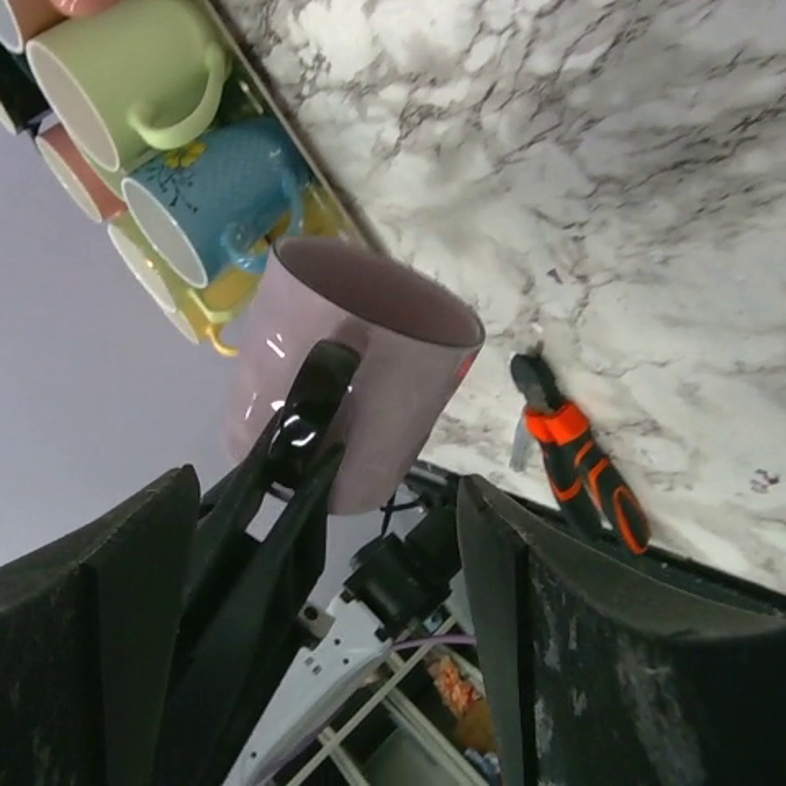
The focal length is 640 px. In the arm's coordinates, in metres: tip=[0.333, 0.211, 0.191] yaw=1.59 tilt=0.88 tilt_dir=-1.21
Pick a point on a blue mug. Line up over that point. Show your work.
Blue mug: at (208, 197)
Where the gripper would land: (752, 119)
Offset right in the image ≈ -0.222 m
Offset up in the image ≈ -0.151 m
Image right, in the arm's axes = (cos(yaw), sin(yaw)) = (cos(1.59), sin(1.59)) = (-0.019, 1.000)
Image up, in the arm's axes = (-sin(yaw), cos(yaw)) = (-1.000, -0.019)
Move = offset right × image right + offset up × image up = -0.222 × (-0.019, 1.000) + (-0.151) × (-1.000, -0.019) = (0.155, -0.219) m
Target = tip + move = (0.333, 0.211) + (0.155, -0.219) = (0.488, -0.008) m
Length of the move = √(0.155² + (-0.219)²) = 0.268 m
Lined up before the move (within 0.02 m)? 0.268 ≥ 0.02, so no
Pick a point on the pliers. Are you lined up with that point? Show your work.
Pliers: at (591, 490)
Where the gripper would land: (752, 119)
Offset right in the image ≈ 0.048 m, ignoring height (the point only appears left of the landing spot because of the viewpoint)
Offset up in the image ≈ -0.237 m
Image right, in the arm's axes = (cos(yaw), sin(yaw)) = (cos(1.59), sin(1.59)) = (-0.019, 1.000)
Image up, in the arm's axes = (-sin(yaw), cos(yaw)) = (-1.000, -0.019)
Move = offset right × image right + offset up × image up = 0.048 × (-0.019, 1.000) + (-0.237) × (-1.000, -0.019) = (0.236, 0.053) m
Target = tip + move = (0.333, 0.211) + (0.236, 0.053) = (0.569, 0.264) m
Length of the move = √(0.236² + 0.053²) = 0.242 m
Lined up (within 0.02 m)? 0.242 ≥ 0.02, so no
